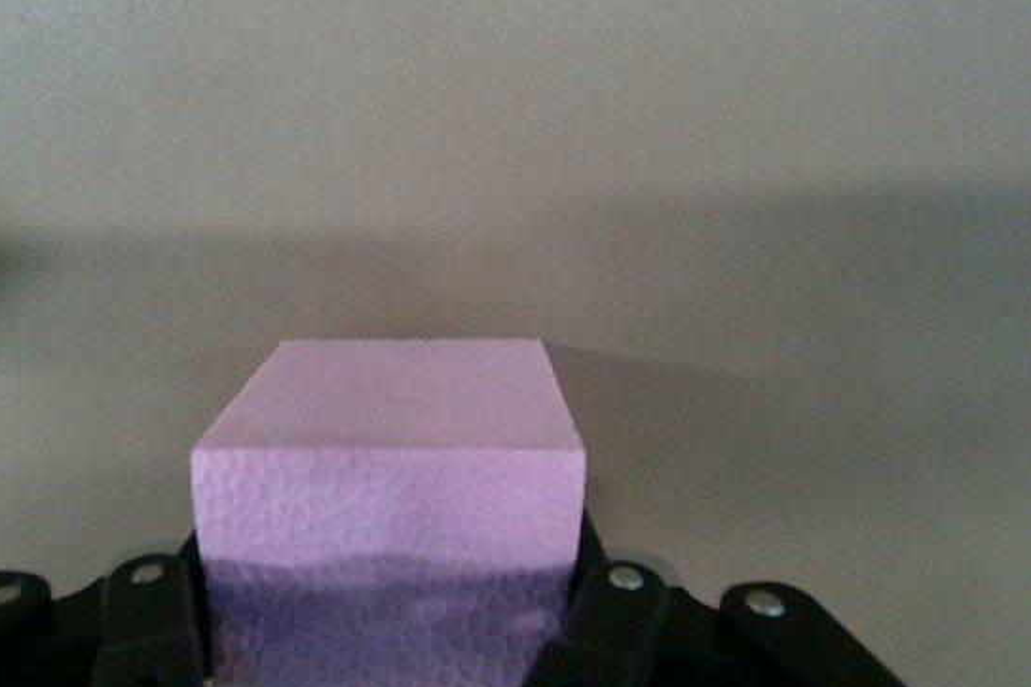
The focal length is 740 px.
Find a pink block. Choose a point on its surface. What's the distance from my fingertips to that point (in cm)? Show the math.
Where the fingertips would meet: at (405, 527), depth ≈ 16.4 cm
Pink block: at (390, 488), depth ≈ 11.6 cm
Ahead = object depth - fingertip depth = 11.6 - 16.4 = -4.8 cm
Right of the fingertips ≈ 0.1 cm
Down from the fingertips ≈ -2.5 cm
Straight-line distance = √(ahead² + right² + down²) = √((-4.8)² + 0.1² + (-2.5)²) = 5.4 cm
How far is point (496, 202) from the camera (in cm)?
16.1
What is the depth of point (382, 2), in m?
0.153
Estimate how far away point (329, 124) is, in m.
0.158
